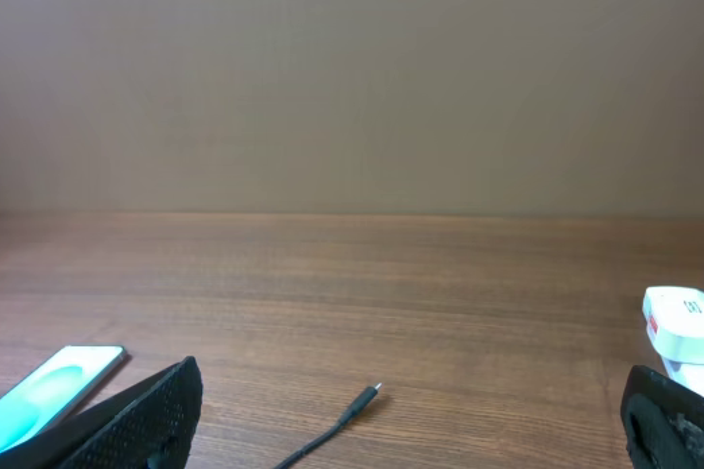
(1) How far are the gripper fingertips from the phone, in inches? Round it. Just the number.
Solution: 16
